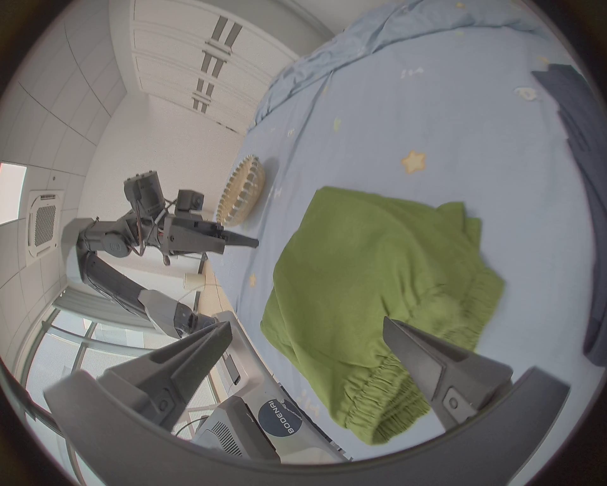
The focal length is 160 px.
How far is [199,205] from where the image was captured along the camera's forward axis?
22.4 cm

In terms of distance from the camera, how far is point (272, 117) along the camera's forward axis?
726 mm

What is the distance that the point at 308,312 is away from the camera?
20.5 centimetres

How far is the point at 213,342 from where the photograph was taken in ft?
0.220

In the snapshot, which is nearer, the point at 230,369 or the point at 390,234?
the point at 390,234

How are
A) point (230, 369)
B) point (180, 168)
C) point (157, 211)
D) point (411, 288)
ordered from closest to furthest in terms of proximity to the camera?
point (411, 288) → point (157, 211) → point (230, 369) → point (180, 168)

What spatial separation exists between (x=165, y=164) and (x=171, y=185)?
1.280 ft

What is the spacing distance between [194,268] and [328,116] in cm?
405.2

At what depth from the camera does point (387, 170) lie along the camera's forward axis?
0.210m

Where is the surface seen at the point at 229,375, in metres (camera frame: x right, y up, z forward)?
(-0.188, -0.337, 0.329)

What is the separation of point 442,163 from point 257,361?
0.505 meters

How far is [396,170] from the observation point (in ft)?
0.655

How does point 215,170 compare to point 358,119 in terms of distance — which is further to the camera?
point 215,170

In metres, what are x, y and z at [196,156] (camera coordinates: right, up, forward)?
(-1.790, 1.470, 2.263)

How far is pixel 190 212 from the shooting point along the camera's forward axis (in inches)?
8.59

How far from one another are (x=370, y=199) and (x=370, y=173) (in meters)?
0.074

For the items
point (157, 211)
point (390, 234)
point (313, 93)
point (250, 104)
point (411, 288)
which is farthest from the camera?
point (250, 104)

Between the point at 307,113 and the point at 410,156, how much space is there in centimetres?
40.8

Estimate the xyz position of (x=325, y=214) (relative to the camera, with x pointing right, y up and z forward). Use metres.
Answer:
(0.034, 0.042, 0.235)

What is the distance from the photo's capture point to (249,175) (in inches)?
16.86

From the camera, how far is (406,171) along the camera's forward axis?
0.188 metres

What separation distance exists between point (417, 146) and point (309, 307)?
270 mm
